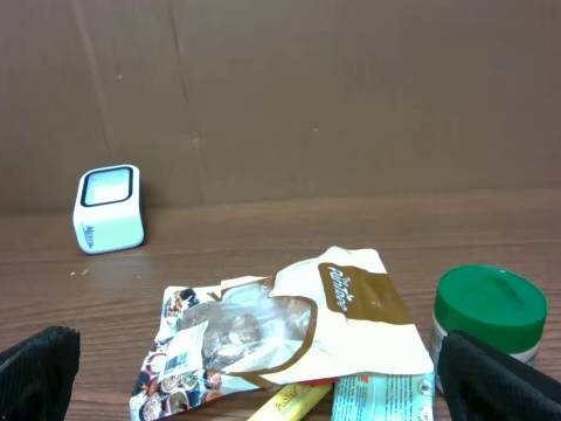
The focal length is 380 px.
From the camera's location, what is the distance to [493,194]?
1.931 ft

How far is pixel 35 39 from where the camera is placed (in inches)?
21.60

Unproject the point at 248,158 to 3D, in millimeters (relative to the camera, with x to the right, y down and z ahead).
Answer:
(-53, -84, 610)

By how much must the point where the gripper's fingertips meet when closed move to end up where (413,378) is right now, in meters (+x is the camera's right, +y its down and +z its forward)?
(0.094, 0.078, 0.165)

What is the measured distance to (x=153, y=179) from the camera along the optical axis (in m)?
0.64

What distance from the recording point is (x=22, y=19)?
53.8 centimetres

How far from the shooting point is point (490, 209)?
547mm

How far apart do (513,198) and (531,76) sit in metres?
0.17

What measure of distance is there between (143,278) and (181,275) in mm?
48

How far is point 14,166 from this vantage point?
641 mm

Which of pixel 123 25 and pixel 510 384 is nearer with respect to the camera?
pixel 510 384

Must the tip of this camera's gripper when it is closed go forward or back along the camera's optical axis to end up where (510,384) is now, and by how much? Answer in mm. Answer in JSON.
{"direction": "back", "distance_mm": 24}

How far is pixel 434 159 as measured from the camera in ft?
1.96

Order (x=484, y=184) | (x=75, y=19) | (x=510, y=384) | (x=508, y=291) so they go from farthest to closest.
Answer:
(x=484, y=184), (x=75, y=19), (x=508, y=291), (x=510, y=384)

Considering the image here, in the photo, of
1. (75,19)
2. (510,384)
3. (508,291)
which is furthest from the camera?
(75,19)

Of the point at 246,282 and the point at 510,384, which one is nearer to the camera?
the point at 510,384

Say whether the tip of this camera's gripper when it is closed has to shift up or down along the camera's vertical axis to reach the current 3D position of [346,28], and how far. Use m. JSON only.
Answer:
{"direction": "up", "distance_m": 0.285}

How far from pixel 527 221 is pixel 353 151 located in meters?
0.25

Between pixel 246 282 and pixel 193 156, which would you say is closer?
pixel 246 282

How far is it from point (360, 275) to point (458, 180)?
14.24 inches

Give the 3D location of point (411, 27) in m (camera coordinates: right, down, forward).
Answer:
(0.177, -0.248, 0.520)

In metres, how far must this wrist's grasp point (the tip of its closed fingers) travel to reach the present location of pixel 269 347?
0.20

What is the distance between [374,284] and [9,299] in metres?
0.42

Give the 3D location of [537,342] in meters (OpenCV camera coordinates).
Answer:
(0.161, 0.083, 0.246)

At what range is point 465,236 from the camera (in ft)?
1.60

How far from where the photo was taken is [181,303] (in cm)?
37.5

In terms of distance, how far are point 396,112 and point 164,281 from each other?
1.327 feet
